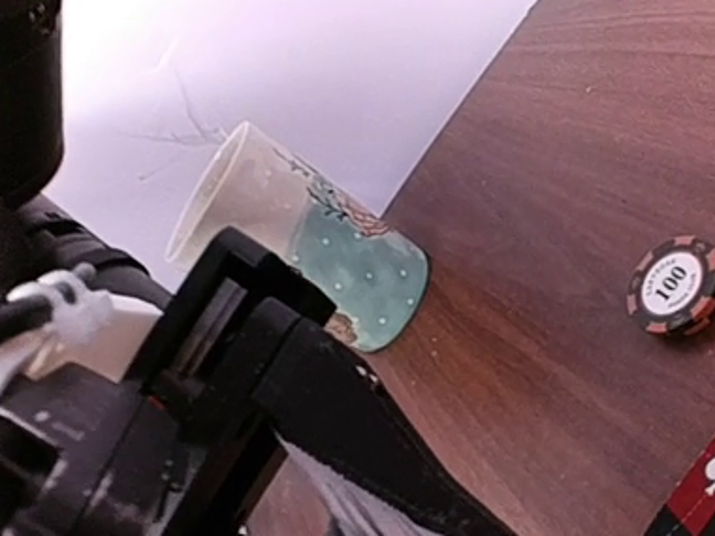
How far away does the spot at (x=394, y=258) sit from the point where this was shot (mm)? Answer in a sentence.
The range from the camera to the spot at (x=394, y=258) is 374 mm.
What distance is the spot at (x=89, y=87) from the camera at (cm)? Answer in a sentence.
The distance from the camera to the spot at (x=89, y=87) is 48 cm.
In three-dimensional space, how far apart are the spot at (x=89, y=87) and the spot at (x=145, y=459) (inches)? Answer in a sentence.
Between the spot at (x=89, y=87) and the spot at (x=145, y=459), the distance is 19 in.
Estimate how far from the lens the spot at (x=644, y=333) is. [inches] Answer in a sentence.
The depth of the spot at (x=644, y=333) is 9 in.
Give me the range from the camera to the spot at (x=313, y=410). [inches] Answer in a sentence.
The spot at (x=313, y=410) has a depth from the camera of 5 in.
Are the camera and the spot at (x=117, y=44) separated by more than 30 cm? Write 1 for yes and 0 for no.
1
